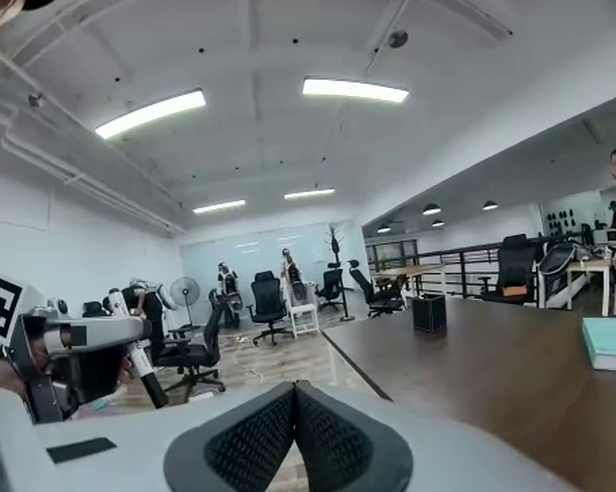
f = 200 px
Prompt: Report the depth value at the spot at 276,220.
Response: Somewhere near 555.7 cm.

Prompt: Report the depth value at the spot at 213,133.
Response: Somewhere near 326.2 cm.

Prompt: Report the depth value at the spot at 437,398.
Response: Somewhere near 28.5 cm.

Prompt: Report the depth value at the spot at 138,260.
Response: Somewhere near 344.0 cm.

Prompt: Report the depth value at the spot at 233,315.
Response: Somewhere near 417.3 cm.

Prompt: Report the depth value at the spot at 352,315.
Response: Somewhere near 378.3 cm.

